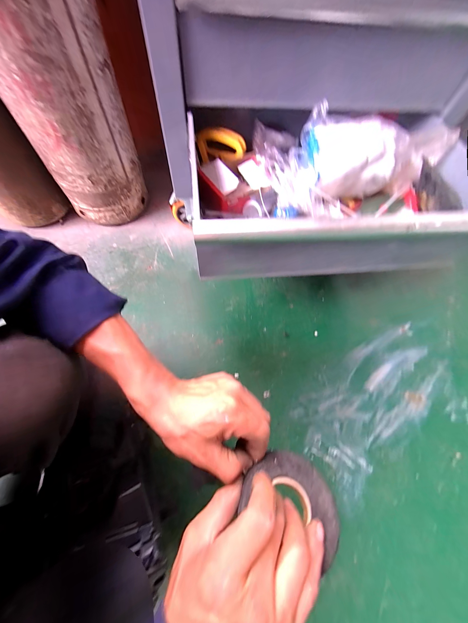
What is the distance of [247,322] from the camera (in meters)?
0.66

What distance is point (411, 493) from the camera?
49.3 cm

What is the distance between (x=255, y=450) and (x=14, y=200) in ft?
3.00

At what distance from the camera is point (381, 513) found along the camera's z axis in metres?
0.48

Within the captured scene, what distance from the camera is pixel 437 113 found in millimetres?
503

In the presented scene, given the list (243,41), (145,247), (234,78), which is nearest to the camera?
(243,41)

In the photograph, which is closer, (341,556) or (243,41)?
(243,41)

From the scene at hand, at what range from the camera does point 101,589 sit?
0.24m

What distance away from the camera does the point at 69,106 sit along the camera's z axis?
0.49 metres

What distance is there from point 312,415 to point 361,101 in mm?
730

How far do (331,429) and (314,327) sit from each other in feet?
0.88

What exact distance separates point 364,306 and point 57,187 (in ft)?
3.40

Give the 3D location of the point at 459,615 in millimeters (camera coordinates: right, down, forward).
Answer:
(411, 554, 406)

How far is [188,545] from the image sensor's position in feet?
0.59

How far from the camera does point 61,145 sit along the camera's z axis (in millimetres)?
547

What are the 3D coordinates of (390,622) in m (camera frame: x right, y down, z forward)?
(0.289, 0.574, 0.412)

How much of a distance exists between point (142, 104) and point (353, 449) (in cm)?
141.7

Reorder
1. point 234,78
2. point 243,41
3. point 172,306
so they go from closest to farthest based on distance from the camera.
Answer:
point 243,41 → point 234,78 → point 172,306

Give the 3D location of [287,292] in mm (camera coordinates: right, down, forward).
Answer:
(171, -59, 710)

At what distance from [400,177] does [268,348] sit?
0.52m

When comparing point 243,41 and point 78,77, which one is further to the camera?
point 78,77

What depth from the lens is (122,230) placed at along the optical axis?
0.79 m
